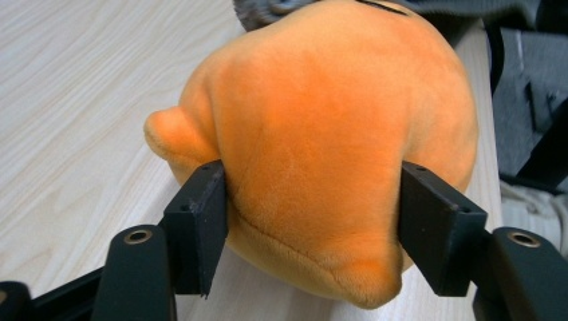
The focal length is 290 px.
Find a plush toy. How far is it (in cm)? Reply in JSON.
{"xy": [322, 134], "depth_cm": 8.1}
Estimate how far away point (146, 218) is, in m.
0.168
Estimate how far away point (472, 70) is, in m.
0.250
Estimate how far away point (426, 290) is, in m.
0.150
